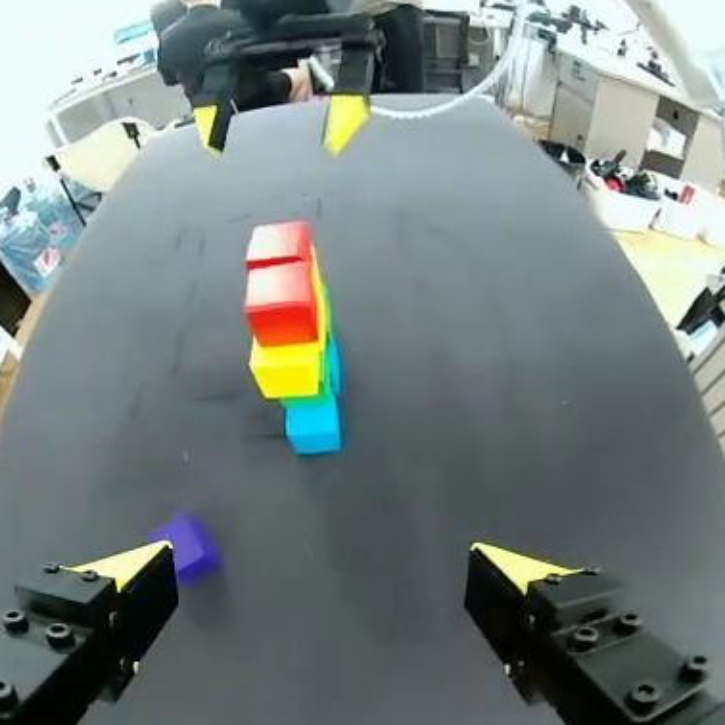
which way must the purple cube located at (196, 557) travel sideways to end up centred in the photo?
right
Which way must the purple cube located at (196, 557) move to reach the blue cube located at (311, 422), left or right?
right
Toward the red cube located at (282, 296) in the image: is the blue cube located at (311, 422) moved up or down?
up
